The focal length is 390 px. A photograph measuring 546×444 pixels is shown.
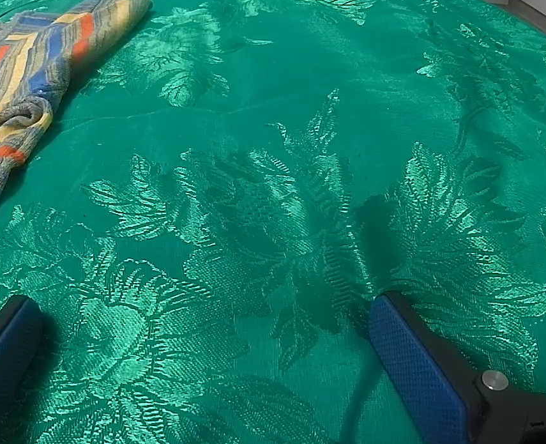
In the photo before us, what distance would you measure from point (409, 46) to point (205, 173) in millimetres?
130

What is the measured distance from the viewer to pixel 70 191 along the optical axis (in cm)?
12.9

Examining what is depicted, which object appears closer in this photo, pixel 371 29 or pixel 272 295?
pixel 272 295

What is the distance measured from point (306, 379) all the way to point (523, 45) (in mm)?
229

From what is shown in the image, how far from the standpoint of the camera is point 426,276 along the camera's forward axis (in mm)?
103

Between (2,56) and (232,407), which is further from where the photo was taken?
(2,56)

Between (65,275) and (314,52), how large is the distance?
15.4cm

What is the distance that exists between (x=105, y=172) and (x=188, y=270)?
0.058 metres

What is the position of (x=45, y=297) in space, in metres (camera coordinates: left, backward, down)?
(0.065, -0.100, 0.024)

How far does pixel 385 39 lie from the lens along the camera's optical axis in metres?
0.189

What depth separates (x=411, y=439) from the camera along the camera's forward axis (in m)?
0.074

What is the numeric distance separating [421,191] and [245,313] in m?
0.067

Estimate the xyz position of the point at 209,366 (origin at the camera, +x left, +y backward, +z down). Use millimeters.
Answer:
(14, -89, 35)

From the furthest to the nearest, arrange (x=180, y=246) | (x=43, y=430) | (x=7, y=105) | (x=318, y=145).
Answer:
(x=7, y=105) → (x=318, y=145) → (x=180, y=246) → (x=43, y=430)

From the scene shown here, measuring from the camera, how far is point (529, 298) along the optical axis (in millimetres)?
94

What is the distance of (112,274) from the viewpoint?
0.348ft

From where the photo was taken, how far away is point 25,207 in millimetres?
125

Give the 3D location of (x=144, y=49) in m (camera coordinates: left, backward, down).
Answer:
(0.075, -0.210, -0.103)

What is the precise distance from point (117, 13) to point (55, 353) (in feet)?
0.799

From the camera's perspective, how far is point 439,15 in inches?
8.43

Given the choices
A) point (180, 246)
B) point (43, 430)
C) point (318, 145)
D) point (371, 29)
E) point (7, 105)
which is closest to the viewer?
point (43, 430)

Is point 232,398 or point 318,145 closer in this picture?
point 232,398

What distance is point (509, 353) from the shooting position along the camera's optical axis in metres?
0.085
